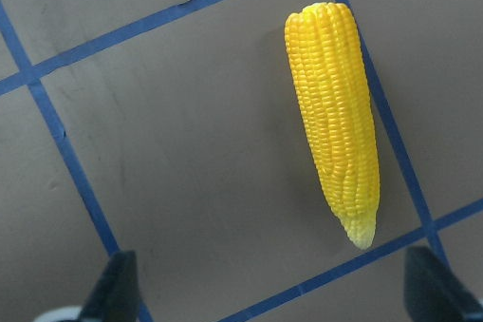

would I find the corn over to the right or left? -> Right
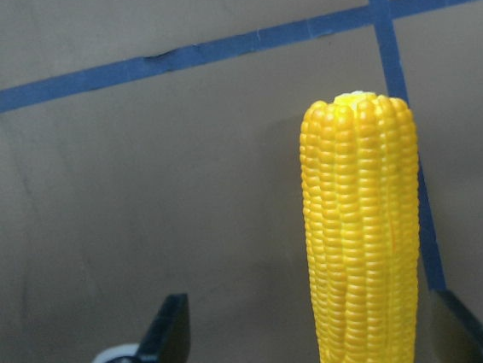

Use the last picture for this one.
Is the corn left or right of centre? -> Right
